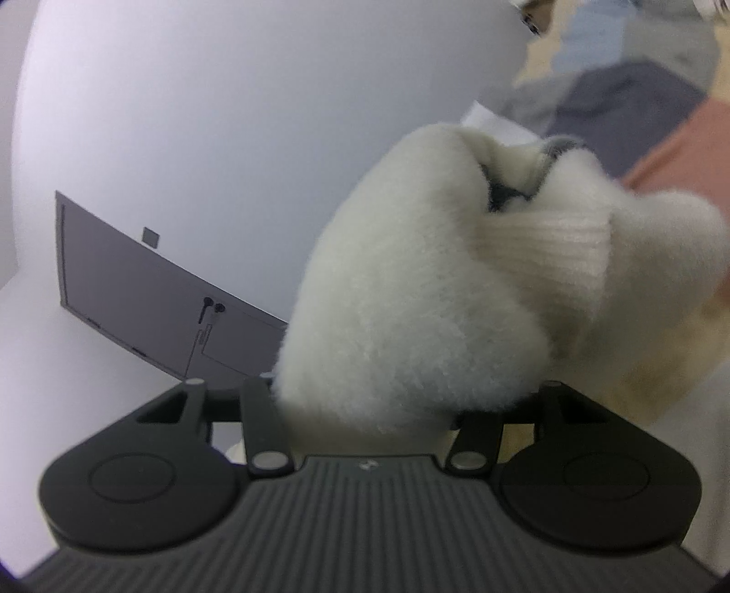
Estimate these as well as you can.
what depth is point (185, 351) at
The z-distance from the camera to point (185, 351) is 197.9 cm.
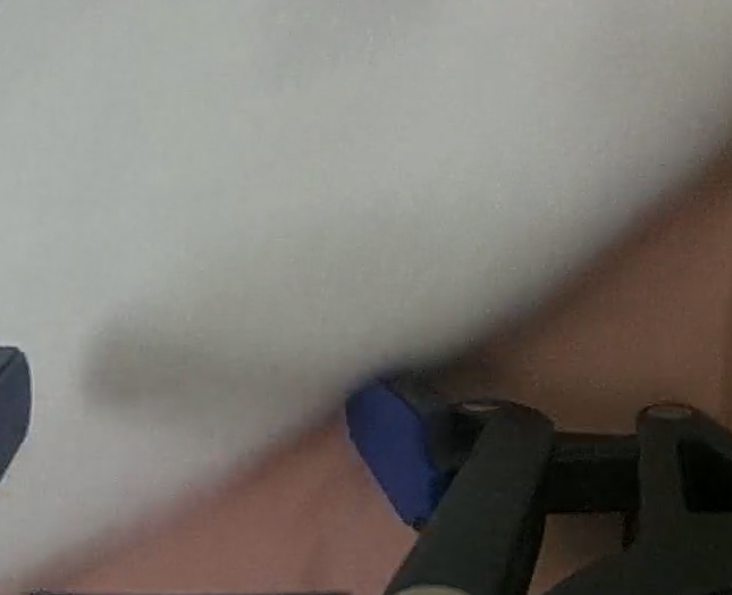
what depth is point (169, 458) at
The z-distance from the camera to point (169, 458) is 17.5 cm.
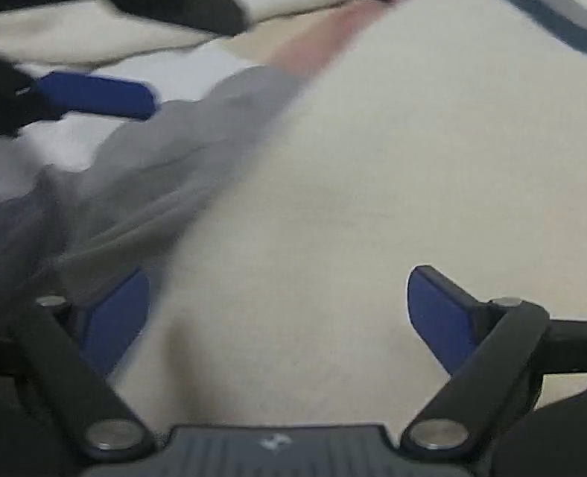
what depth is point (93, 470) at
The z-distance from the camera to point (93, 470) is 5.5 cm.
